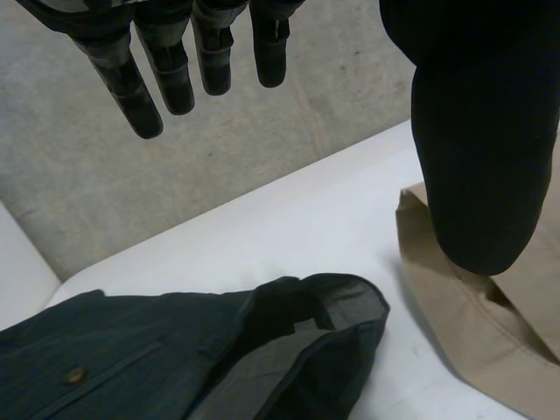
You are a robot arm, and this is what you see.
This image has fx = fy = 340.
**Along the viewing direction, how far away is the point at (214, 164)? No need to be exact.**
0.67 meters.

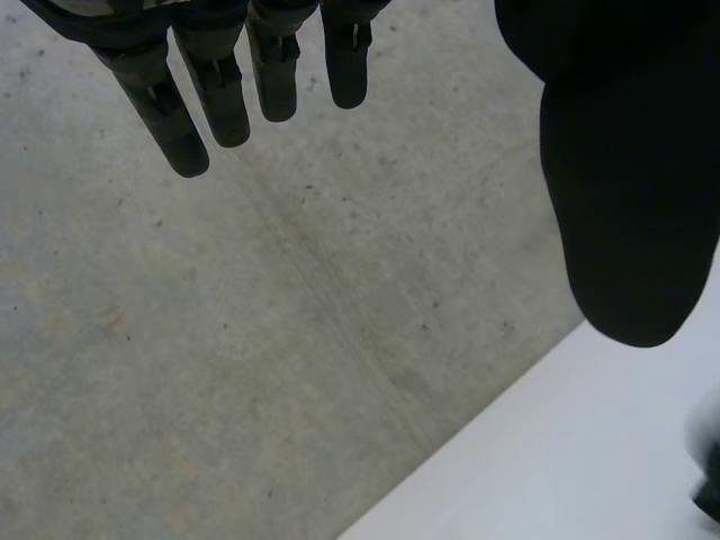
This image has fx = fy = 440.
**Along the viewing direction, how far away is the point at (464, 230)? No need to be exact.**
0.71 meters.

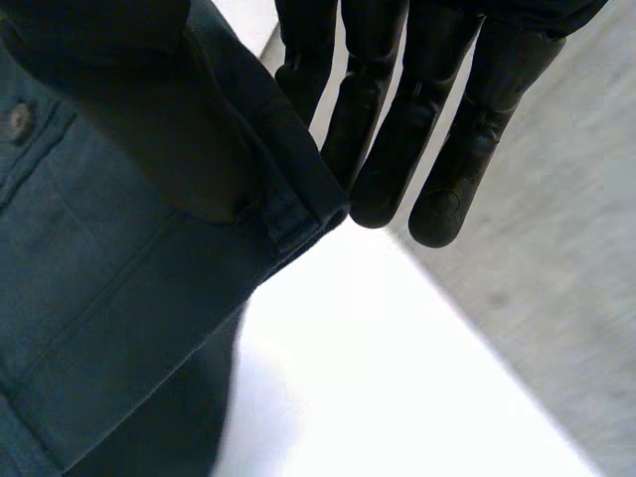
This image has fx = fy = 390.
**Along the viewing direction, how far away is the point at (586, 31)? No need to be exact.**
0.57 meters.

